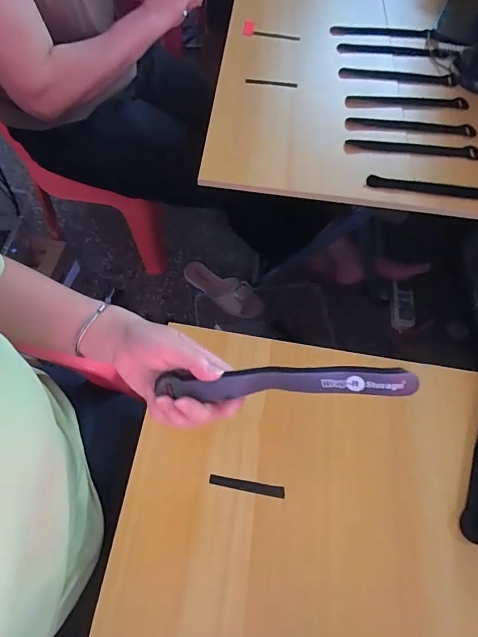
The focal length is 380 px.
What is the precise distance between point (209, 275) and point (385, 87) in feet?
1.941

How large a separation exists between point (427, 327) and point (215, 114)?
2.411ft

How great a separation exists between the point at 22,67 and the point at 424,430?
0.817 metres

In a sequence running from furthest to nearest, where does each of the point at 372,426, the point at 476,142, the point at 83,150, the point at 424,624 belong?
the point at 83,150 → the point at 476,142 → the point at 372,426 → the point at 424,624

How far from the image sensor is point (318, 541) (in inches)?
16.60

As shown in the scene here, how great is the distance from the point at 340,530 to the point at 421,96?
2.231 feet

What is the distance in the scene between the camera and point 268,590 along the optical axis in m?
0.403

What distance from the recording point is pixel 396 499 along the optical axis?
42.1 centimetres

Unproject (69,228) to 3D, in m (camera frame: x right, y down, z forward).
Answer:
(-0.559, -0.301, 1.219)

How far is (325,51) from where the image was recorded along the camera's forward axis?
26.81 inches

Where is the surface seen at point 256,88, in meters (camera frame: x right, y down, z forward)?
(0.029, -0.387, 0.615)

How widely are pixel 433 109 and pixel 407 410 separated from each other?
506mm

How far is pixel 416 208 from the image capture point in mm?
526

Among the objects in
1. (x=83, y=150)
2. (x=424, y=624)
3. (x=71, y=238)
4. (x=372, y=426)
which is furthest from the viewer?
(x=71, y=238)

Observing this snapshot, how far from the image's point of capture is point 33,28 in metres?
0.587

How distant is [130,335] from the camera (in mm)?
344

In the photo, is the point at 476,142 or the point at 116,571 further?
the point at 476,142

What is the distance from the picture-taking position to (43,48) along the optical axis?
0.605m

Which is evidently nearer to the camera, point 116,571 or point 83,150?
point 116,571

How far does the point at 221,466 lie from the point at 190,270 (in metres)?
0.709

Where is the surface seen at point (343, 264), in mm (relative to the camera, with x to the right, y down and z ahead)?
(267, -143, 987)

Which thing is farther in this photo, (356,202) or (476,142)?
(476,142)

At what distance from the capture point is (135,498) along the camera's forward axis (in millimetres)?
420
